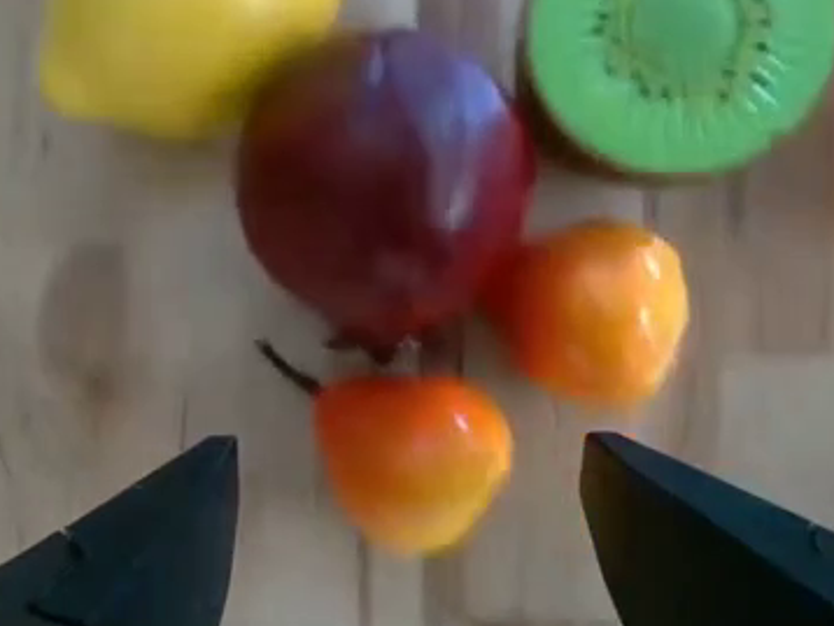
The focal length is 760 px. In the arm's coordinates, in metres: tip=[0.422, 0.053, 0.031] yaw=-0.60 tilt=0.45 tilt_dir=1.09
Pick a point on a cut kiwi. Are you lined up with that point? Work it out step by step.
Cut kiwi: pixel (681, 19)
Where the gripper would land: (424, 455)
Error right in the image ~ 0.040 m
Error up in the image ~ 0.067 m
Image right, in the arm's axes = (cos(yaw), sin(yaw)) = (cos(-0.60), sin(-0.60)) = (0.825, -0.565)
Image up, in the arm's axes = (-sin(yaw), cos(yaw)) = (0.565, 0.825)
Move = error right * image right + error up * image up = 0.040 * (0.825, -0.565) + 0.067 * (0.565, 0.825) = (0.071, 0.033) m
Target = tip + move = (0.422, 0.053) + (0.071, 0.033) = (0.493, 0.086) m
Distance to move = sqrt(0.071**2 + 0.033**2) = 0.078 m
Lined up (within 0.02 m)? 0.078 >= 0.02, so no
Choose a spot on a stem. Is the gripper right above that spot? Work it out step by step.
Stem: pixel (304, 380)
Where the gripper would land: (424, 455)
Error right in the image ~ -0.022 m
Error up in the image ~ 0.013 m
Image right, in the arm's axes = (cos(yaw), sin(yaw)) = (cos(-0.60), sin(-0.60)) = (0.825, -0.565)
Image up, in the arm's axes = (-sin(yaw), cos(yaw)) = (0.565, 0.825)
Move = error right * image right + error up * image up = -0.022 * (0.825, -0.565) + 0.013 * (0.565, 0.825) = (-0.011, 0.023) m
Target = tip + move = (0.422, 0.053) + (-0.011, 0.023) = (0.411, 0.076) m
Distance to move = sqrt((-0.011)**2 + 0.023**2) = 0.025 m
Lined up (within 0.02 m)? 0.025 >= 0.02, so no
